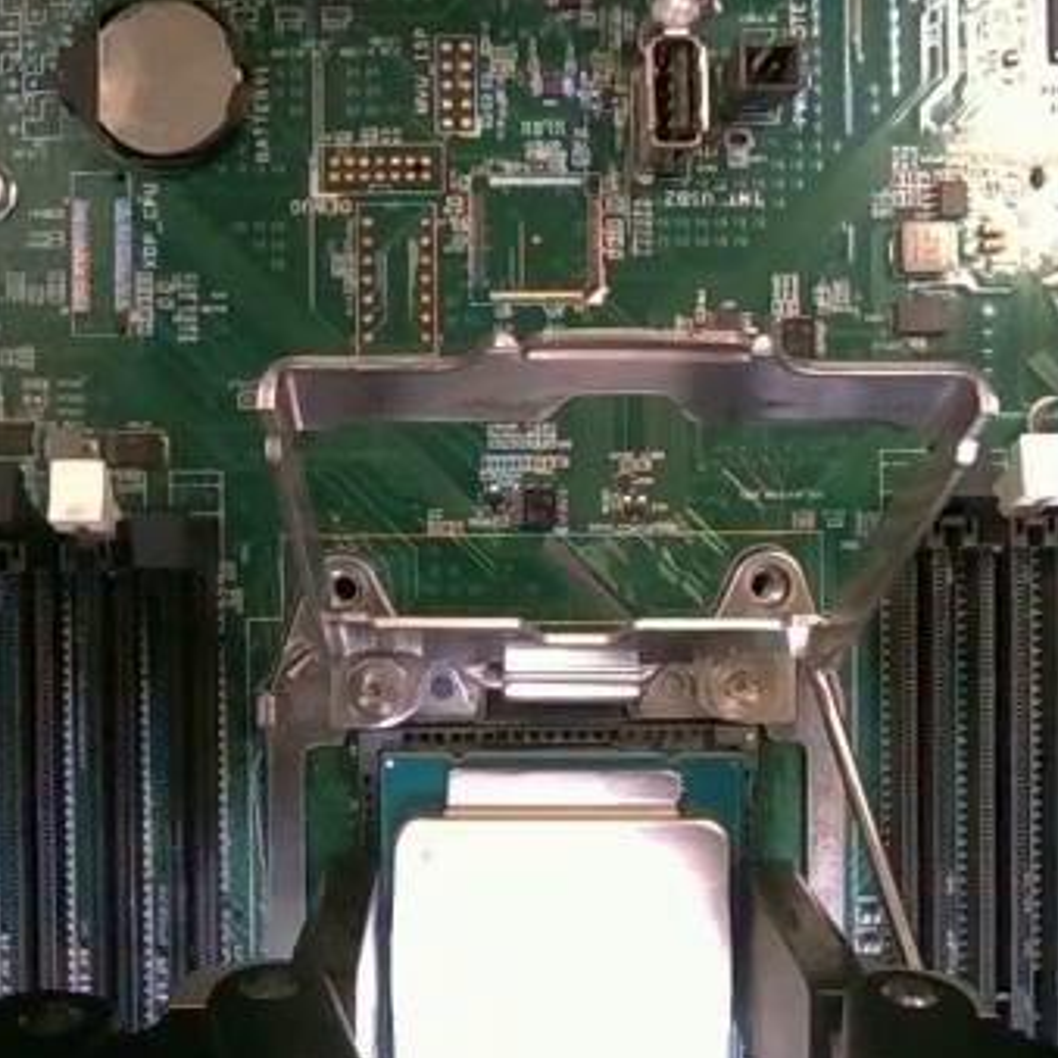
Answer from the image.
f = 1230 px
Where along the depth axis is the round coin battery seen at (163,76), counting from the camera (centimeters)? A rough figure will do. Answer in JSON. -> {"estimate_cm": 16}
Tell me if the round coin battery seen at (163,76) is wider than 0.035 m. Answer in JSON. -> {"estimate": false}
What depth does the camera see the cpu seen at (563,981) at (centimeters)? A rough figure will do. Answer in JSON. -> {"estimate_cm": 15}
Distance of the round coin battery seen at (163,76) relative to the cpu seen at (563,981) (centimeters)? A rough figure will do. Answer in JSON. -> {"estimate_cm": 13}
